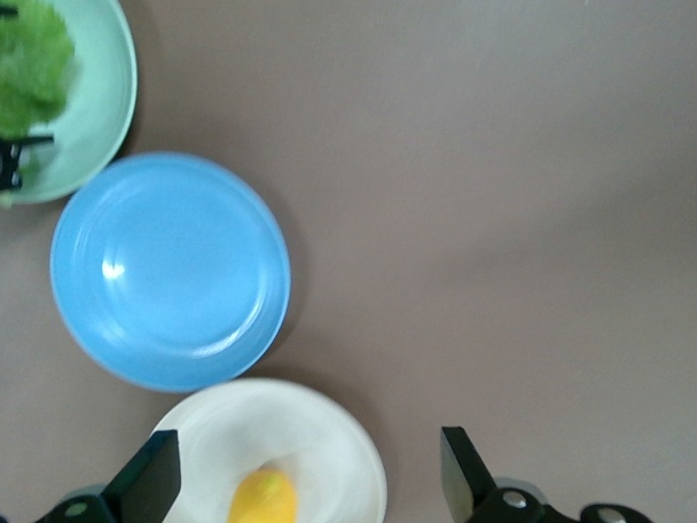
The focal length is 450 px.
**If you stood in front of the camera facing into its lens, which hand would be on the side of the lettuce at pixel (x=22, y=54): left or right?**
Right

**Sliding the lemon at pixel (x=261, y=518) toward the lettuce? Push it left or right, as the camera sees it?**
Left

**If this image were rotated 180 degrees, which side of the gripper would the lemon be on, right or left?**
Right

